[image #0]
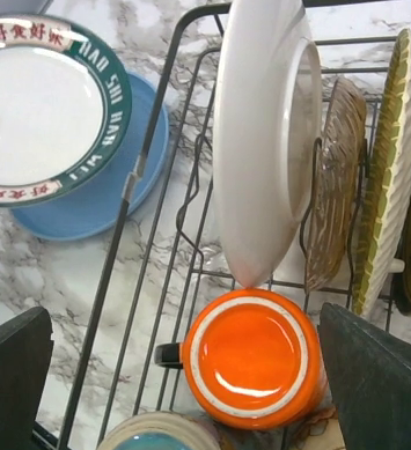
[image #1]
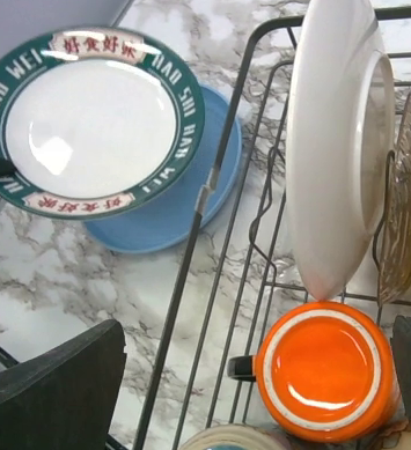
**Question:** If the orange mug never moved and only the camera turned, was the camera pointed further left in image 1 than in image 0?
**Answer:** yes

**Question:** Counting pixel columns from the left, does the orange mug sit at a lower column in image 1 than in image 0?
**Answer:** no

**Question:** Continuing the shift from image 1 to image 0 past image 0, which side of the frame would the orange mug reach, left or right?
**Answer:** left

